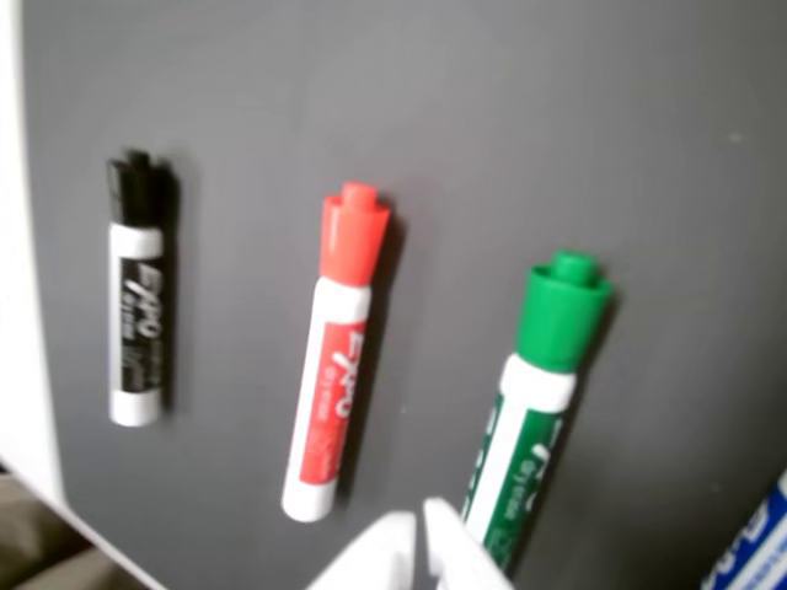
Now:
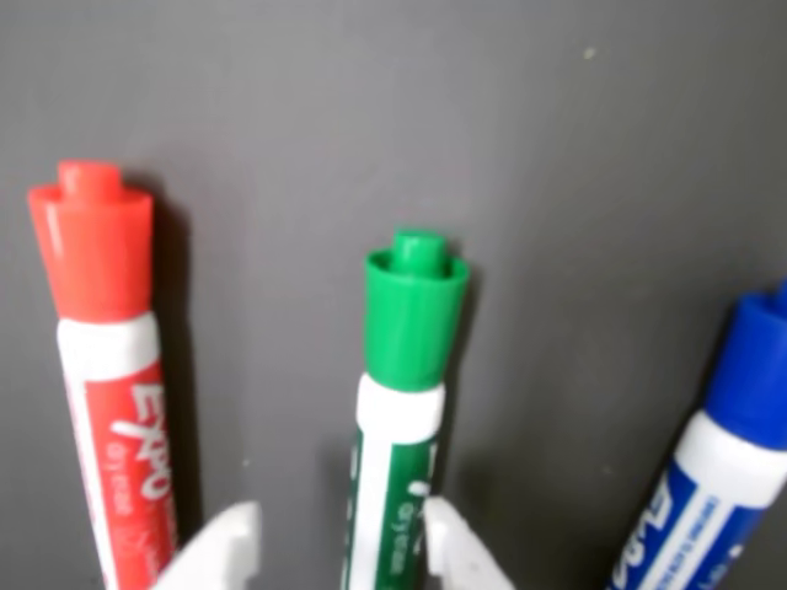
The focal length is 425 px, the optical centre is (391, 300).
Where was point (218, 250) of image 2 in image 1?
[421, 250]
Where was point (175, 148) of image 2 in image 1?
[409, 180]
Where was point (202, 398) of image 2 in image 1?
[384, 354]
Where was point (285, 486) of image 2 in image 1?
[429, 435]
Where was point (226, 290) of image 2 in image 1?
[420, 279]
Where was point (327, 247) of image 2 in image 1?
[499, 258]
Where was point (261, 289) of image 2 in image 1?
[444, 282]
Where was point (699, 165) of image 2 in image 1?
out of view
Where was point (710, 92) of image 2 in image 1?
out of view
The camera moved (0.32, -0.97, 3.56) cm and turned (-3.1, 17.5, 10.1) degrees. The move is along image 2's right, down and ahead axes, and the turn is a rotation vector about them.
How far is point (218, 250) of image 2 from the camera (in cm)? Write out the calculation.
In image 1: (421, 250)
Lens distortion: small
Corrected for the turn = (421, 250) rotated by (3.1, -17.5, -10.1) degrees = (278, 232)
Shift in x = 278 - 218 = 60 px
Pixels from centre = 278 - 391 = -113 px
Depth = (focal length · move right - pixels from centre · move ahead) / shift = (425 · 0.32 - (-113) · 3.56) / 60 = (136 - (-402.28)) / 60 = 538.28 / 60 = 9.0 cm
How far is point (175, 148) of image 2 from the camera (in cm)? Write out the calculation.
In image 1: (409, 180)
Lens distortion: small
Corrected for the turn = (409, 180) rotated by (3.1, -17.5, -10.1) degrees = (251, 159)
Shift in x = 251 - 175 = 76 px
Pixels from centre = 251 - 391 = -140 px
Depth = (focal length · move right - pixels from centre · move ahead) / shift = (425 · 0.32 - (-140) · 3.56) / 76 = (136 - (-498.4)) / 76 = 634.4 / 76 = 8.3 cm
